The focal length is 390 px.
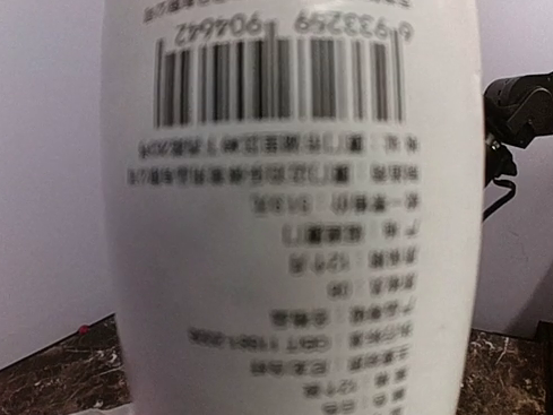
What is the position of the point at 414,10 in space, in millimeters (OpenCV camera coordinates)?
(18, -26, 44)

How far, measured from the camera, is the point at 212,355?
48 mm

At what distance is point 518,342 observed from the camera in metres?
0.549

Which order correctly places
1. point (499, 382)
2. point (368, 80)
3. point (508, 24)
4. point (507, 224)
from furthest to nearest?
point (507, 224), point (508, 24), point (499, 382), point (368, 80)

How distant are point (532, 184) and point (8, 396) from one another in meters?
0.881

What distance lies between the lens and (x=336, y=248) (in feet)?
0.146

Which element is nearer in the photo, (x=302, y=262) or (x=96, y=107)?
(x=302, y=262)

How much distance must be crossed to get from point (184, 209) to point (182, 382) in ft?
0.082

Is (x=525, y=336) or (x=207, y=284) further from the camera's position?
(x=525, y=336)

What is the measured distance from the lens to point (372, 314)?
0.046 metres

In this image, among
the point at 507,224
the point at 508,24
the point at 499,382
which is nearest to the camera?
the point at 499,382

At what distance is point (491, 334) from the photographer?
1.919 feet

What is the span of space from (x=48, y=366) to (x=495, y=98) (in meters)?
0.673

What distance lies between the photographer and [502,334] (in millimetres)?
641

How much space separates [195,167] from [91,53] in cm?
65.8

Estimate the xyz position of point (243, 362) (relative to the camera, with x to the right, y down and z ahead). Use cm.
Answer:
(-0.4, 2.0, 4.7)

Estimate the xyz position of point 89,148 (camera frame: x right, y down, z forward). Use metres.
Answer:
(-0.318, -0.099, 0.605)

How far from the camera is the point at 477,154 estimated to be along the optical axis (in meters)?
0.052

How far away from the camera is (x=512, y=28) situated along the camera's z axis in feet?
1.717

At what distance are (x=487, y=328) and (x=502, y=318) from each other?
0.036 meters

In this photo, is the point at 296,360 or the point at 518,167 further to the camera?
the point at 518,167

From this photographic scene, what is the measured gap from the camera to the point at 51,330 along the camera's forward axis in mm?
566

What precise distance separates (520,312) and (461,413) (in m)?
0.313
